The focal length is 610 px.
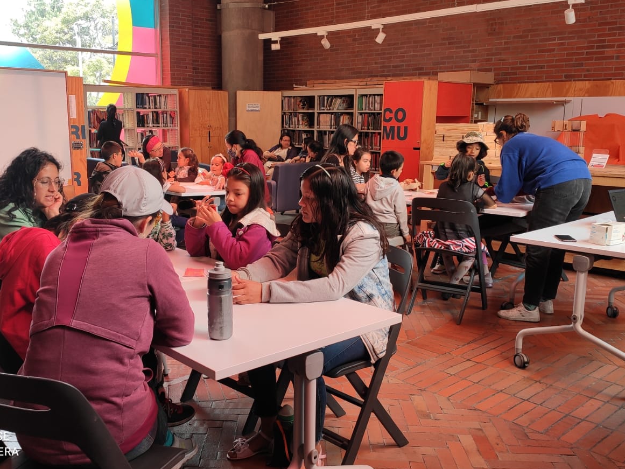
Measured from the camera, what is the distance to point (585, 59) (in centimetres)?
831

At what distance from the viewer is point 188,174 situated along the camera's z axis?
274 inches

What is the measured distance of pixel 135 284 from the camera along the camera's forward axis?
163 cm

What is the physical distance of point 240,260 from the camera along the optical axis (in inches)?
111

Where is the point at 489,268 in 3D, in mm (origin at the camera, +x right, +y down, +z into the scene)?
(1582, 309, 5594)

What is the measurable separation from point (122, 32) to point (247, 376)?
32.0ft

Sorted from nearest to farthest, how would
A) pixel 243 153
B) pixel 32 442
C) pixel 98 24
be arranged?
pixel 32 442 → pixel 243 153 → pixel 98 24

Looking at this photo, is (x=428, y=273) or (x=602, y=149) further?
(x=602, y=149)

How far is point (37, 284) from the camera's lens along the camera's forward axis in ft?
6.76

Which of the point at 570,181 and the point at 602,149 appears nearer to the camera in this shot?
the point at 570,181

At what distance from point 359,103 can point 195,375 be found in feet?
25.6

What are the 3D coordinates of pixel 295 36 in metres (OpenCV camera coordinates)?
(-0.33, -3.80, 11.66)

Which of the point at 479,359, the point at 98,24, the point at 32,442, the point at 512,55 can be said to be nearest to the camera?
the point at 32,442

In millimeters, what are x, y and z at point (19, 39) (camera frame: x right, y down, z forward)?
(-4851, -3233, 9743)

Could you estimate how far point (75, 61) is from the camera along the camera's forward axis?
34.1 feet

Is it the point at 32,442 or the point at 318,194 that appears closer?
the point at 32,442

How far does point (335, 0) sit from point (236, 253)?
914 centimetres

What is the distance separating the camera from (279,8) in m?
11.7

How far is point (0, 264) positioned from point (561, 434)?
8.31 ft

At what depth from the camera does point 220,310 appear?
6.12 feet

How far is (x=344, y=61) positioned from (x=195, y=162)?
4932mm

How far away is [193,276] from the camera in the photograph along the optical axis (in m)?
2.68

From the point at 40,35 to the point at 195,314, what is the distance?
961cm
